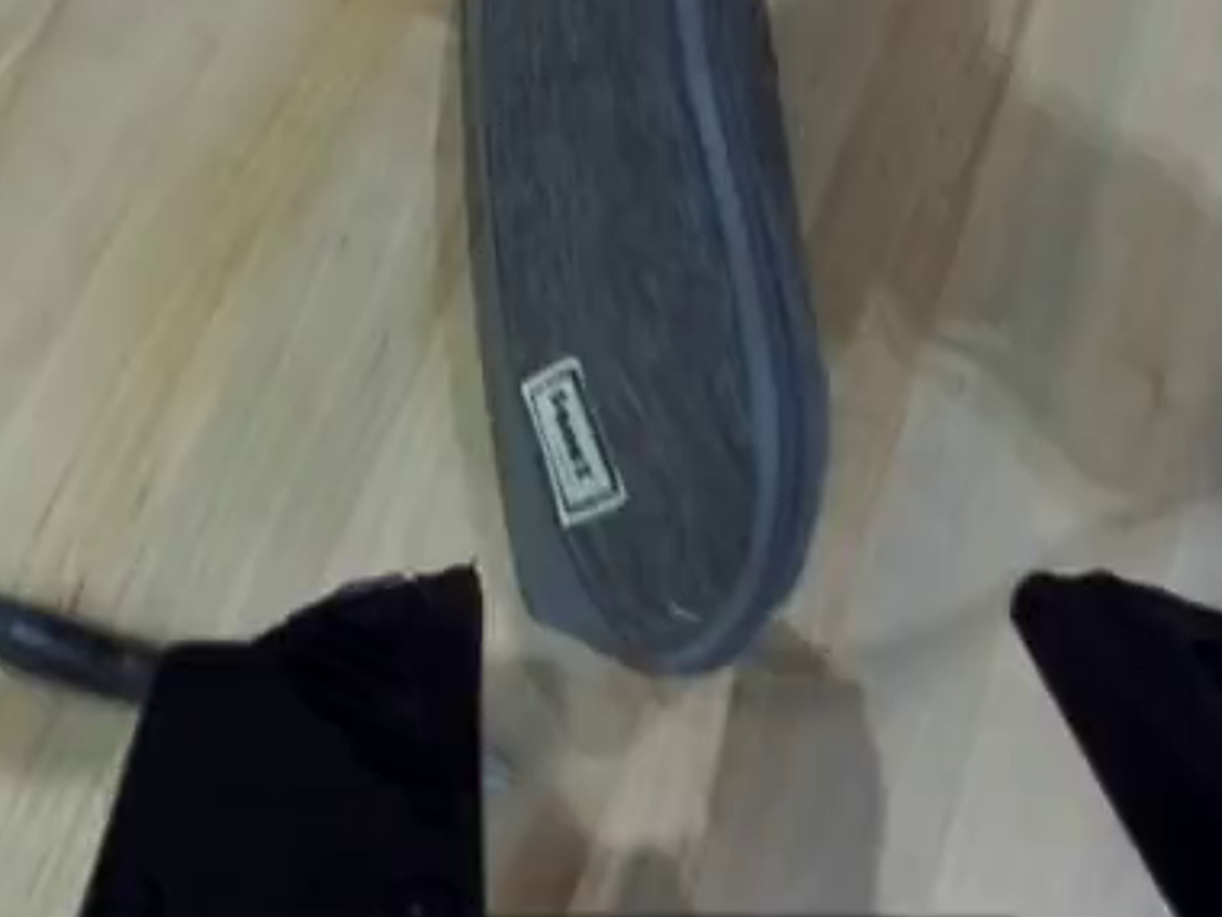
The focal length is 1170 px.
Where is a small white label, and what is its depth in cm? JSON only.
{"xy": [554, 397], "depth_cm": 28.7}
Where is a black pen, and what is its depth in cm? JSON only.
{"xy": [49, 645], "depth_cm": 28.4}
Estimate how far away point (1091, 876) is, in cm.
32.2
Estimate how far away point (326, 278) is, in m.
0.33
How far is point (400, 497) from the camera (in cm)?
31.7
